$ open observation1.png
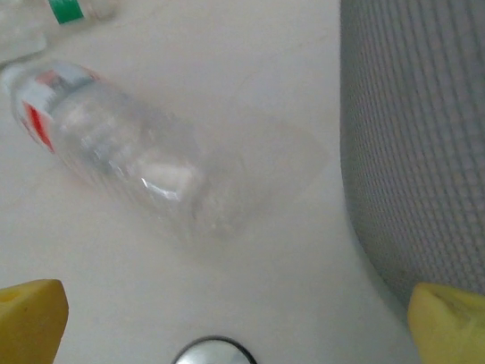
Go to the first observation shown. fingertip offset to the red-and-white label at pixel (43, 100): left: 12 cm; up: 1 cm; forward: 15 cm
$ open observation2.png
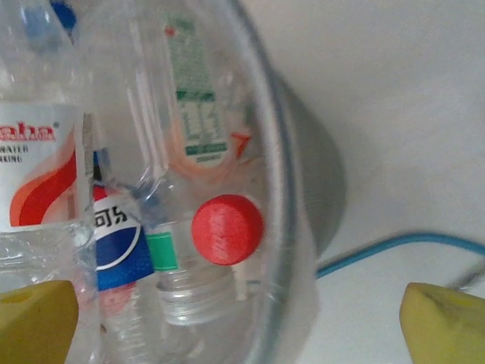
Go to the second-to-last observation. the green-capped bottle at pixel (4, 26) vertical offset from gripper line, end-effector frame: up: 5 cm
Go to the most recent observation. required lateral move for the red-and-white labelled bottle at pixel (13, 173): left
